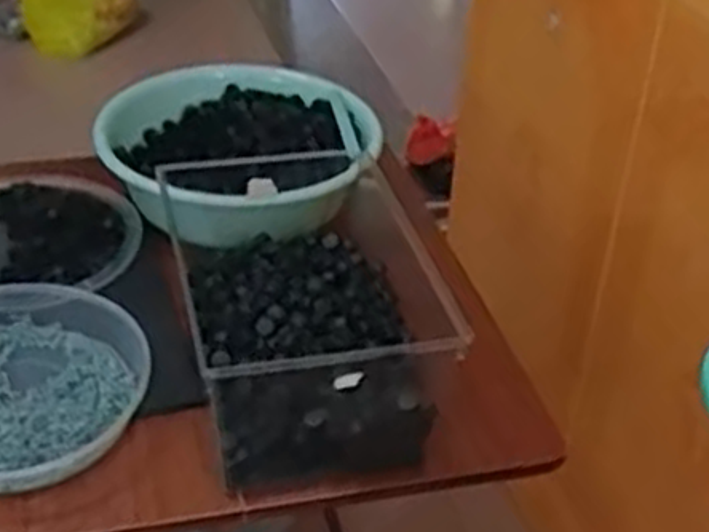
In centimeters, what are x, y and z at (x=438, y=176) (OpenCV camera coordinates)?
(14.6, -15.7, 184.4)

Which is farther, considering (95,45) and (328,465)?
(95,45)

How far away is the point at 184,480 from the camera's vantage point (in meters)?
0.833

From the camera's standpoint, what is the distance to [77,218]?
3.667 ft

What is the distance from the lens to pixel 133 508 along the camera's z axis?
827 mm

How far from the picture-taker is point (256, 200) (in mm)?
1026

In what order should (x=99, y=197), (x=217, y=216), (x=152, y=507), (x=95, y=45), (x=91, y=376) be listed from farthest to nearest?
(x=95, y=45) → (x=99, y=197) → (x=217, y=216) → (x=91, y=376) → (x=152, y=507)

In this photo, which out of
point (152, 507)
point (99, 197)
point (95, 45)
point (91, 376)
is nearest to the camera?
point (152, 507)

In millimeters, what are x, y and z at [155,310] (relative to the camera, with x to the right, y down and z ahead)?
(-198, 45, 1035)

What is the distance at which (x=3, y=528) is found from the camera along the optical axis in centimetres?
80.2

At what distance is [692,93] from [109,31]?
1.976m

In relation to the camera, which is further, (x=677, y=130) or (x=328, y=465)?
(x=677, y=130)

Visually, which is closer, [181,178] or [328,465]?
[328,465]

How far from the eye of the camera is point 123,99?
3.753 feet

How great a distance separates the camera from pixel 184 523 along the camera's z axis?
82.0 centimetres

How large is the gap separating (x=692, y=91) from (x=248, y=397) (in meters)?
0.531

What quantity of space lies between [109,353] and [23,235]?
8.09 inches

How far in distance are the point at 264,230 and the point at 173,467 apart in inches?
11.66

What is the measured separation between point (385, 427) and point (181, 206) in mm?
320

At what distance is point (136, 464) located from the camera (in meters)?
0.858

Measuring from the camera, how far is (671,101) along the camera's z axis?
1048mm

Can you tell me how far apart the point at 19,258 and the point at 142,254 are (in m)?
0.132

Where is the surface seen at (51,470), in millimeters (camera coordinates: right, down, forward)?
(-238, 161, 813)
